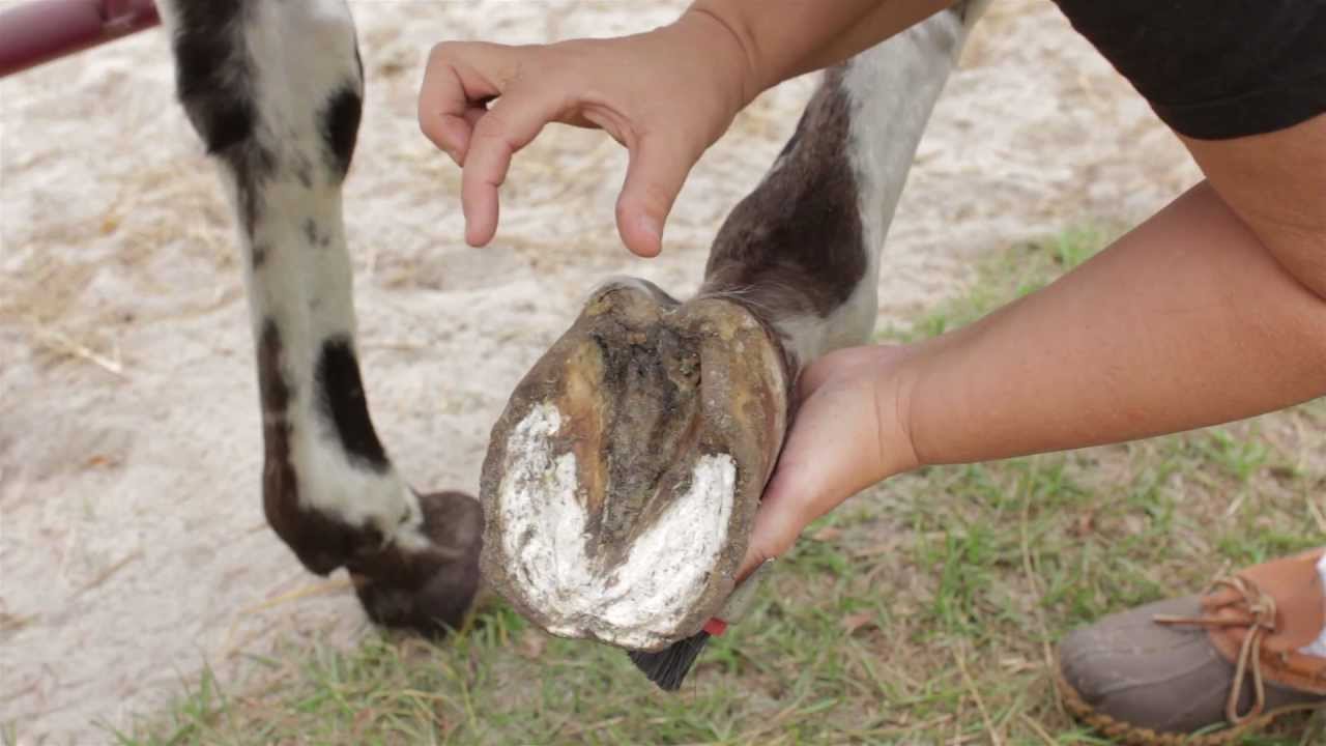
What distance separates the black brush at 691,647 from the camera in m?

Approximately 0.92 metres.

What's the camera depth reading for pixel 1010,549 in m?

Approximately 1.30 metres.

Order pixel 1185,485 and pixel 996,436 by distance to the camera: which is closest?

Pixel 996,436.

So how far is pixel 996,436 from pixel 1010,549 in m?

Approximately 0.39 metres.

How far into the scene is pixel 1201,454, counting from the camera in m?

Approximately 1.38 metres.

how far is the black brush at 691,647 from pixel 1201,454 in real life
In m, please.

Approximately 0.56 metres.

